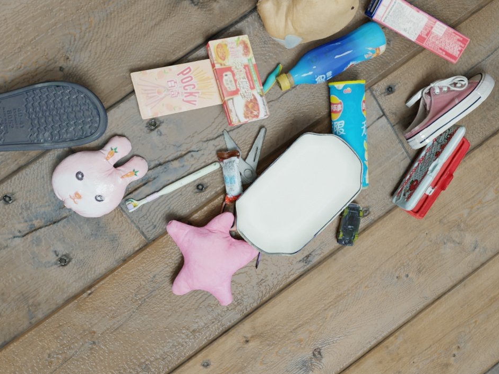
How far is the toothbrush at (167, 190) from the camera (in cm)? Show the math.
Edge pixels: (126, 207), (218, 161)
Actual size parallel to the image plane ≈ 19.5 cm
Apparent size = √((218 − 126)² + (207 − 161)²) = 103 px
Focal length ≈ 490 px
Distance = focal length × actual size / apparent size = 490 × 19.5 / 103 = 92.8 cm
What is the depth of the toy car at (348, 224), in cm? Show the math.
Edge pixels: (355, 203), (345, 245)
Actual size parallel to the image plane ≈ 9.1 cm
Apparent size = √((355 − 345)² + (245 − 203)²) = 43 px
Distance = focal length × actual size / apparent size = 490 × 9.1 / 43 = 103.7 cm
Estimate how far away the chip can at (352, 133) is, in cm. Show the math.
Edge pixels: (358, 80), (363, 188)
Actual size parallel to the image plane ≈ 21.4 cm
Apparent size = √((363 − 358)² + (188 − 80)²) = 108 px
Distance = focal length × actual size / apparent size = 490 × 21.4 / 108 = 97.1 cm
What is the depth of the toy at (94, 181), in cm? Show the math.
Edge pixels: (59, 199), (129, 141)
Actual size parallel to the image plane ≈ 16.5 cm
Apparent size = √((129 − 59)² + (199 − 141)²) = 91 px
Distance = focal length × actual size / apparent size = 490 × 16.5 / 91 = 88.8 cm
